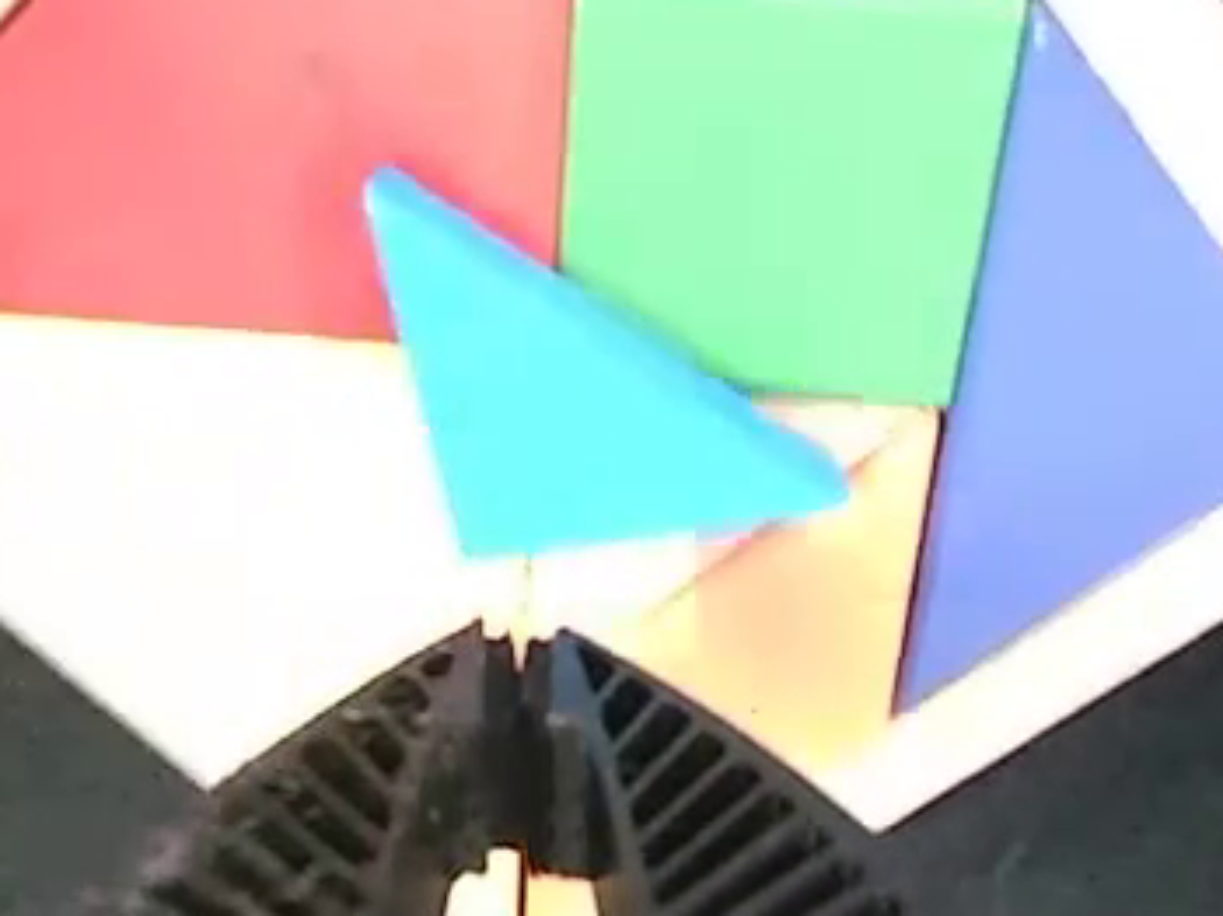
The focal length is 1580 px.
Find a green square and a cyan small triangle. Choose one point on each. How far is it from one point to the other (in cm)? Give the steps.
Green square: at (787, 180), depth ≈ 13.3 cm
Cyan small triangle: at (557, 389), depth ≈ 13.5 cm
Gap in the image plane ≈ 2.6 cm
Depth gap = 13.5 - 13.3 = 0.2 cm
Total distance = √(gap in the image plane² + depth gap²) = √(2.6² + 0.2²) = 2.6 cm
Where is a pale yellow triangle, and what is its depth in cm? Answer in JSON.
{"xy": [152, 494], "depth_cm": 15.2}
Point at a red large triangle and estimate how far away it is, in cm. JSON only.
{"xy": [295, 36], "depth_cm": 13.0}
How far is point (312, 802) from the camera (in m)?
0.11
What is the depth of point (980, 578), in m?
0.15
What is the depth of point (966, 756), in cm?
16.3
